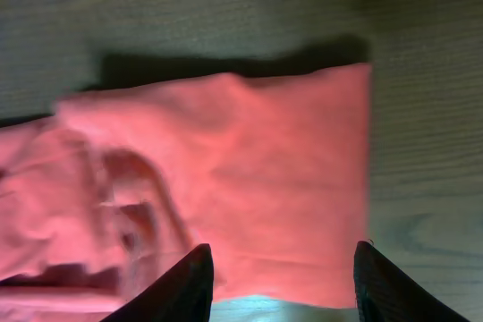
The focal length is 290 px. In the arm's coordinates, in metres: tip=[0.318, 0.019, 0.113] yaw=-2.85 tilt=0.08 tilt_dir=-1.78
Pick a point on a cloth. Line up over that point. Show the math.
Cloth: at (170, 165)
Going straight down, the gripper lands at: (276, 150)
Error right in the picture ≈ -0.075 m
Error up in the picture ≈ -0.011 m
Picture right, in the arm's axes = (cos(yaw), sin(yaw)) = (cos(-2.85), sin(-2.85)) = (-0.958, -0.287)
Picture up, in the arm's axes = (-sin(yaw), cos(yaw)) = (0.287, -0.958)
Move = error right * picture right + error up * picture up = -0.075 * (-0.958, -0.287) + (-0.011) * (0.287, -0.958) = (0.069, 0.032) m
Target = tip + move = (0.318, 0.019) + (0.069, 0.032) = (0.387, 0.051) m
Distance to move = sqrt(0.069^2 + 0.032^2) = 0.076 m
Lined up before the move (within 0.02 m)? 0.076 >= 0.02, so no
